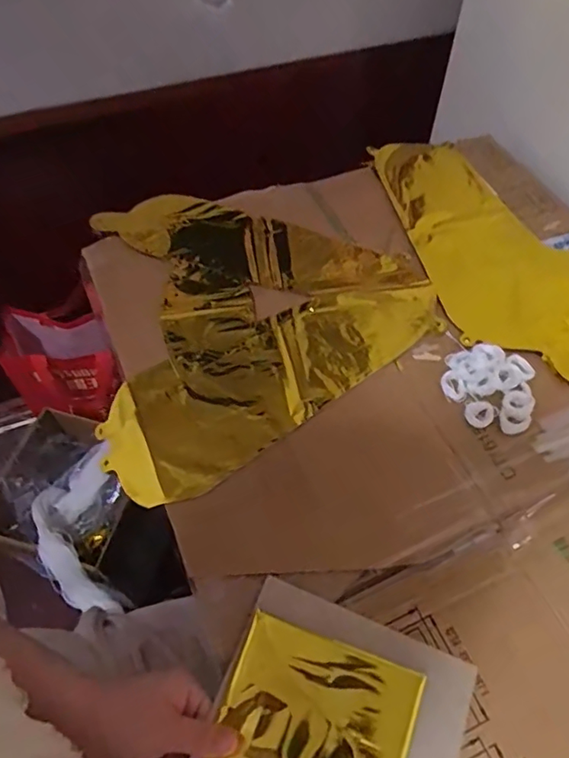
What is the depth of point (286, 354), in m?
0.57
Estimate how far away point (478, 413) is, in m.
0.49
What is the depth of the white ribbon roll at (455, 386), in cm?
51.2
